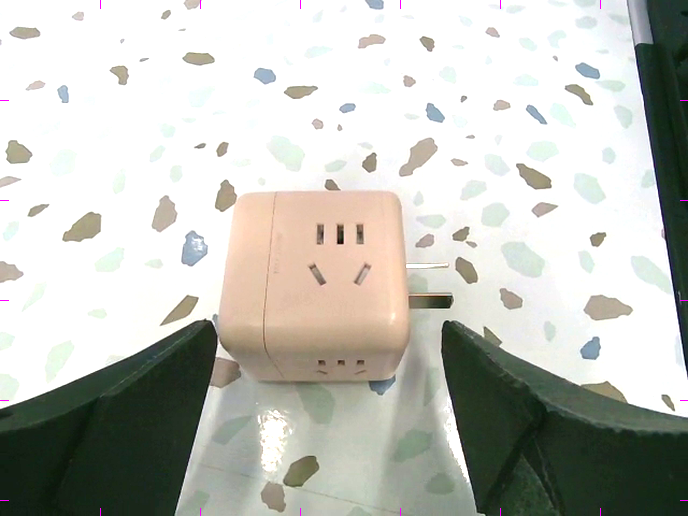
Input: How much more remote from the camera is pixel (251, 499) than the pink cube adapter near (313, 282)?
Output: 23 mm
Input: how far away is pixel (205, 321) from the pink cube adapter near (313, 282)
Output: 45 mm
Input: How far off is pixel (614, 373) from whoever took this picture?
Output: 169 mm
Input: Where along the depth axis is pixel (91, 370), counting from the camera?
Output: 170 mm
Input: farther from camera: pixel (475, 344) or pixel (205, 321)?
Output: pixel (205, 321)
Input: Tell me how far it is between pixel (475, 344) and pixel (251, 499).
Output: 100 mm
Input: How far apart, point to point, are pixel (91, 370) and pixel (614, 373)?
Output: 214 mm
